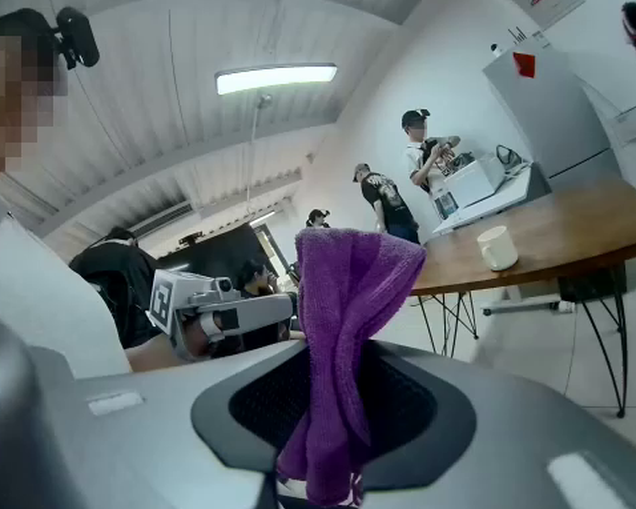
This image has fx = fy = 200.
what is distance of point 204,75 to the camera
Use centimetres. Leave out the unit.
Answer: 139.8
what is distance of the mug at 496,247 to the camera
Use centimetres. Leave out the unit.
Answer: 39.5
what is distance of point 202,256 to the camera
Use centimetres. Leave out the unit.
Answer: 198.3
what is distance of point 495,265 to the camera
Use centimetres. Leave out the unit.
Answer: 40.8
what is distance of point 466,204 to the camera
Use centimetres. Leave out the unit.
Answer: 122.3
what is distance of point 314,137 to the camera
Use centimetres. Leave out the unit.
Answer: 356.9
